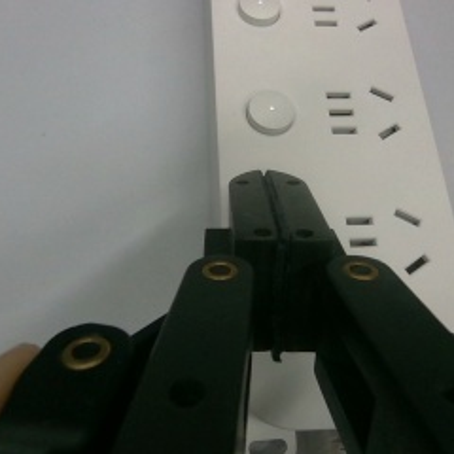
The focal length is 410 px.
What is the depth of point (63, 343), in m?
0.062
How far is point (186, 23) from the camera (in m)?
0.179
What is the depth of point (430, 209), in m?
0.124
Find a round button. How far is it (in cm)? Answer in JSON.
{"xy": [269, 112], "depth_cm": 12.6}
